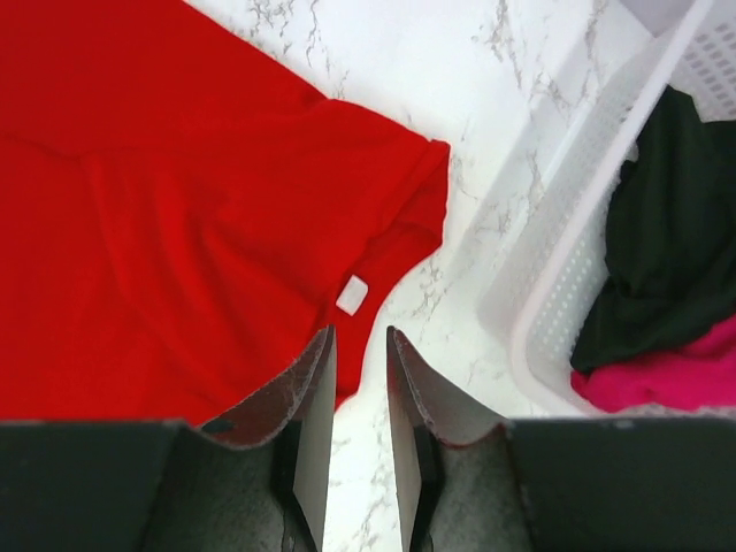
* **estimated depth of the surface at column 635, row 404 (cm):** 37.9
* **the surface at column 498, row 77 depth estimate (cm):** 37.8
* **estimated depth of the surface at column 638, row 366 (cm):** 36.8
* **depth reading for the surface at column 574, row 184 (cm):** 33.6
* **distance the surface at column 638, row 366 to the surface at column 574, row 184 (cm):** 16.2
